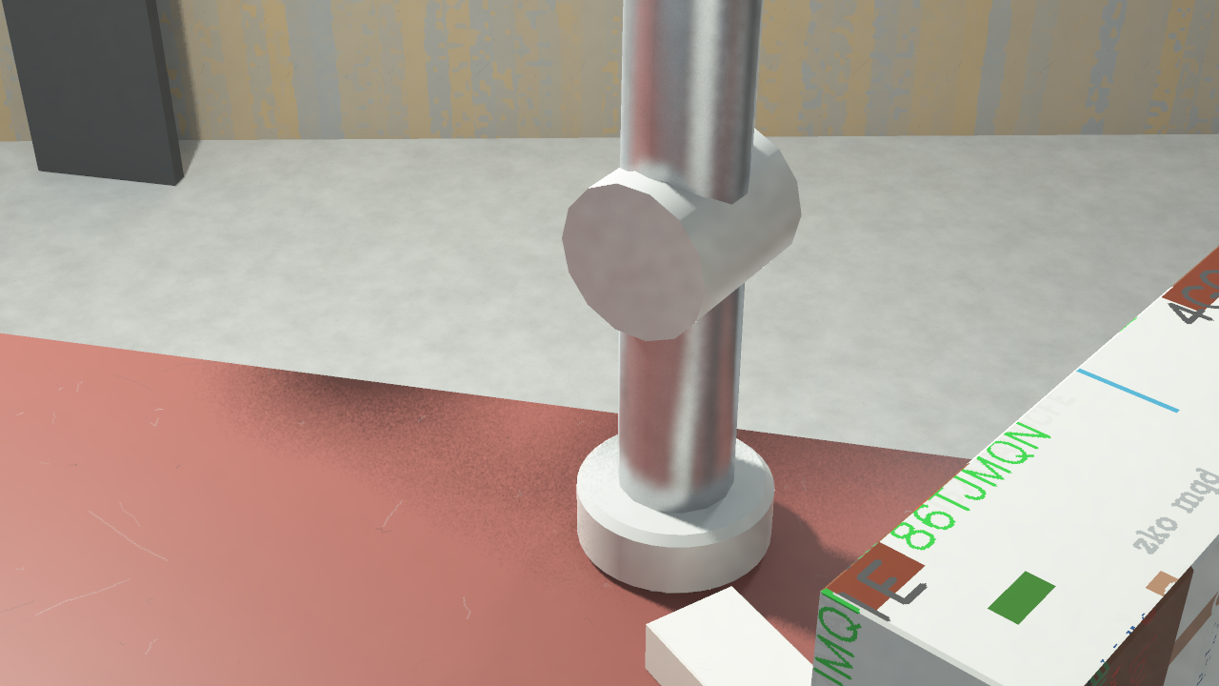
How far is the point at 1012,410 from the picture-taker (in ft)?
8.13

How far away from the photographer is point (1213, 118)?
3258 mm

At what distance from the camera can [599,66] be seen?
10.409 feet

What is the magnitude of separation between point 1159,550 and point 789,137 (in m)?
2.99

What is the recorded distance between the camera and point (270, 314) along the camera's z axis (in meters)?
2.70

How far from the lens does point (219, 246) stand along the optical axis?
113.86 inches

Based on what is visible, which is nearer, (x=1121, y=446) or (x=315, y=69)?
(x=1121, y=446)

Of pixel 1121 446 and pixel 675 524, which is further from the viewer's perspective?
pixel 675 524

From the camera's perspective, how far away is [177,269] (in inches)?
111.23

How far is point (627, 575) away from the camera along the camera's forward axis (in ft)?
2.43

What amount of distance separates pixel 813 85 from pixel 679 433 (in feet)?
8.45

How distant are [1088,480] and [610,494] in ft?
1.41

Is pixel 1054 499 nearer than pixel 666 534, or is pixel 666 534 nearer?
pixel 1054 499

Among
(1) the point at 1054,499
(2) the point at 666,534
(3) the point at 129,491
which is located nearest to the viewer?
(1) the point at 1054,499

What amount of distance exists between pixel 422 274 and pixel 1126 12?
1458 millimetres

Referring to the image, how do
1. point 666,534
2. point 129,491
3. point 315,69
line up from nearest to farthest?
point 666,534, point 129,491, point 315,69

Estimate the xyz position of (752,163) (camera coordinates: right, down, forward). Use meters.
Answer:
(0.060, -0.075, 0.674)

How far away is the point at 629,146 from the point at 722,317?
0.286 ft

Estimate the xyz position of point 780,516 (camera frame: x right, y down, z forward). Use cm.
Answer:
(8.4, 8.5, 79.1)

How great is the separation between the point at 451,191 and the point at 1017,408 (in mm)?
1158

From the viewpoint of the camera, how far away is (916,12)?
10.245 ft

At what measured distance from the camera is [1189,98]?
3.23m

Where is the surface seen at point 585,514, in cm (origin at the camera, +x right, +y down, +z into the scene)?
(-1.1, 7.9, 74.8)
